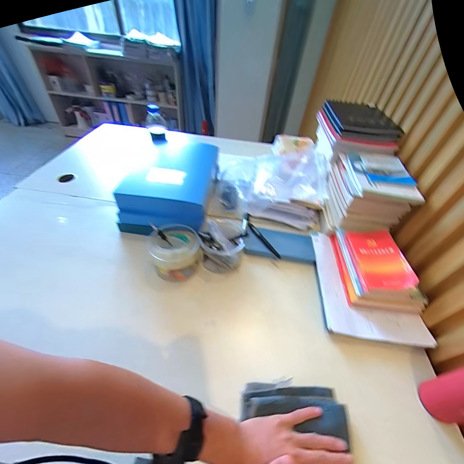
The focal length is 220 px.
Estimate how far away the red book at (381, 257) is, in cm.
54.2
